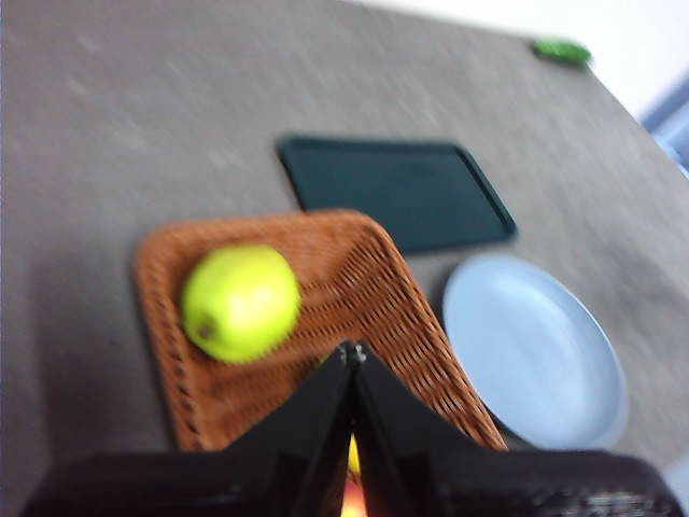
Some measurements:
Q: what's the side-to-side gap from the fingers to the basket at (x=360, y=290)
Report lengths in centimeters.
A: 0.5 centimetres right.
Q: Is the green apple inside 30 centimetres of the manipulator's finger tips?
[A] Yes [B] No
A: A
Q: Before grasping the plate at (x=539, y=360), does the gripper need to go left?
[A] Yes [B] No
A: B
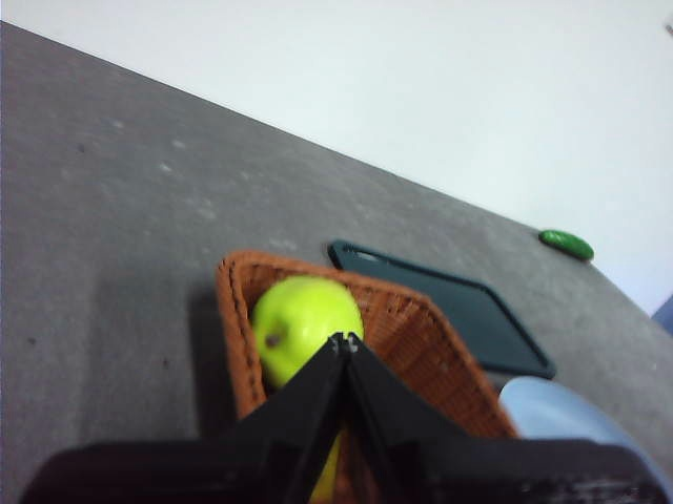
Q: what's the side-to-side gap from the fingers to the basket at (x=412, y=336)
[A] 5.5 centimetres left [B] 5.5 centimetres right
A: B
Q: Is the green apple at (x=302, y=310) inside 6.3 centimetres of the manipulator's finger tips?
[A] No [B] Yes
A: A
